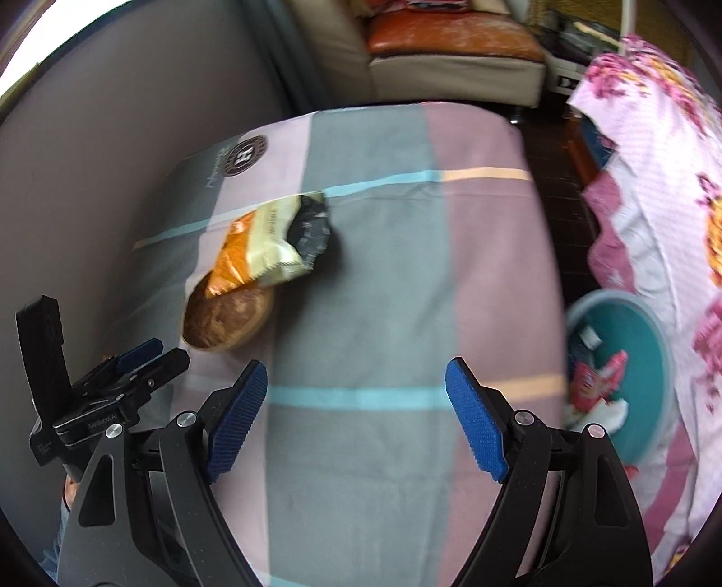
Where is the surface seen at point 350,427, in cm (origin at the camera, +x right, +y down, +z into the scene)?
(-0.4, 10.5, 19.8)

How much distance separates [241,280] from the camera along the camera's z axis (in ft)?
0.654

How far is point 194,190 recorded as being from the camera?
0.363 meters

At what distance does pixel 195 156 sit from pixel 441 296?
19.12 inches

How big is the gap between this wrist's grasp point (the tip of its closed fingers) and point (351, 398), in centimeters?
9.0

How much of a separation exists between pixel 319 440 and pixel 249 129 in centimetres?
91.8

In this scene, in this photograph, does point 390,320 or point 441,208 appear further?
point 441,208

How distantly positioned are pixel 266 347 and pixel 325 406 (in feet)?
0.251

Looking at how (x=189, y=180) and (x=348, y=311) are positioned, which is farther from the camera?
(x=189, y=180)

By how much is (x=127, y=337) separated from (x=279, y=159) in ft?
1.089

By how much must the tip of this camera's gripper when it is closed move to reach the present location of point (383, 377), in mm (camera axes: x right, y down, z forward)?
(20, 29, 77)

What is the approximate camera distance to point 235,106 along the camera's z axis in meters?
0.663

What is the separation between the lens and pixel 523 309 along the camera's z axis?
0.641ft

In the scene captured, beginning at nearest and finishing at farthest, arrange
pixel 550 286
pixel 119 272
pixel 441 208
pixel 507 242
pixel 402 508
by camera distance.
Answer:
pixel 402 508
pixel 550 286
pixel 507 242
pixel 441 208
pixel 119 272

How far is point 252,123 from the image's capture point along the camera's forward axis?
76.9 cm

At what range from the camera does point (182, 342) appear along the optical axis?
0.877 ft

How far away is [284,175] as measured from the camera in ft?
1.034

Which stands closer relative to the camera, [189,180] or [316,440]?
[316,440]

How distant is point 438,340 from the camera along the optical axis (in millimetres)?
205

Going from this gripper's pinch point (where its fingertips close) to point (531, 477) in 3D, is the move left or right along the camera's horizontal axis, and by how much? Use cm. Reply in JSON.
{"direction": "right", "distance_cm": 4.0}

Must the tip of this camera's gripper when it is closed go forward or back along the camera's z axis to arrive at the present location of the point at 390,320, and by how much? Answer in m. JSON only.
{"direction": "forward", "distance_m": 0.092}

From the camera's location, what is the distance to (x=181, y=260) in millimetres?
311

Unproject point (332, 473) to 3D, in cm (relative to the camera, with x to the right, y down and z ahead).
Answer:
(-1.9, 14.4, 18.7)

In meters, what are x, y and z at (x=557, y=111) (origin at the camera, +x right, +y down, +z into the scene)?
(0.946, -0.848, 0.838)

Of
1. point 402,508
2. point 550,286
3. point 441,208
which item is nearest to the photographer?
point 402,508

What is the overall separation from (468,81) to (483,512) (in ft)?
3.637

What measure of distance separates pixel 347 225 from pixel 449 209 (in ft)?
0.324
